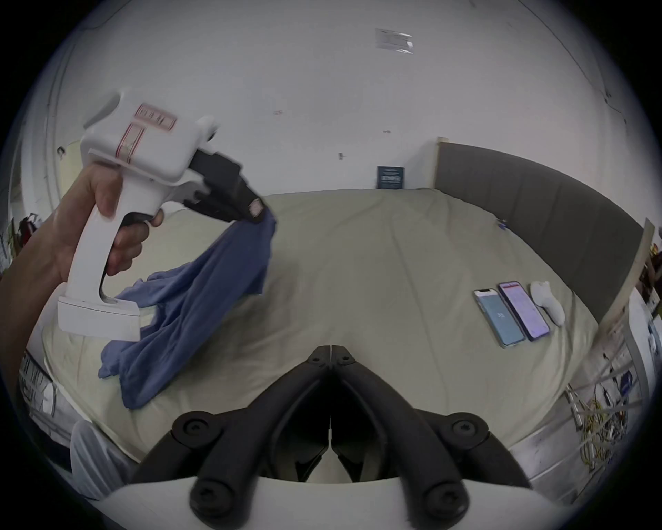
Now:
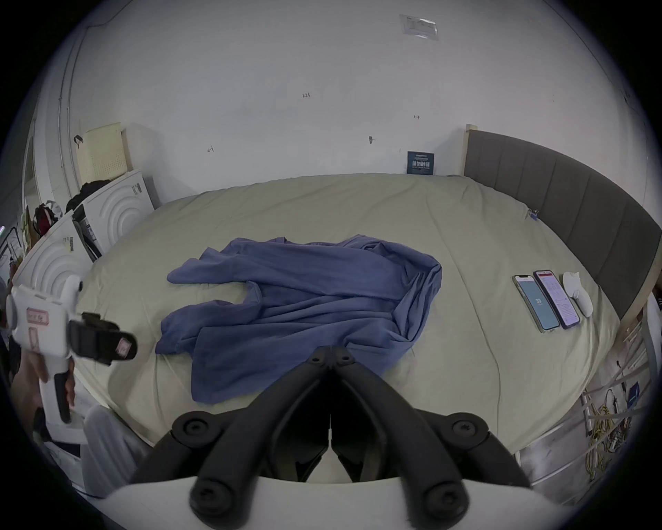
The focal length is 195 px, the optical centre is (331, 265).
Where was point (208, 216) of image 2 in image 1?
[180, 237]
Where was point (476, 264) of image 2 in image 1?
[433, 281]
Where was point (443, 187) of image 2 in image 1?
[410, 202]
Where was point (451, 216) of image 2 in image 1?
[413, 233]
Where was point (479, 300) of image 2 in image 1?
[432, 319]
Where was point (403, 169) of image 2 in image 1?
[372, 184]
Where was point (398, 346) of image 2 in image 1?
hidden
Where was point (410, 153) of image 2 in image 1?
[379, 168]
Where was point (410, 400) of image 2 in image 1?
hidden
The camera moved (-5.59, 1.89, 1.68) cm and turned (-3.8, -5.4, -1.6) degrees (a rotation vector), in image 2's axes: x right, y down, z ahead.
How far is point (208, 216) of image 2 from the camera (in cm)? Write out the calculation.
In image 1: (180, 237)
Lens distortion: too large to triangulate
Estimated depth ≈ 63.3 cm
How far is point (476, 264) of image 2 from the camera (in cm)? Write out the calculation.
In image 1: (433, 281)
Lens distortion: too large to triangulate
Estimated depth ≈ 33.7 cm
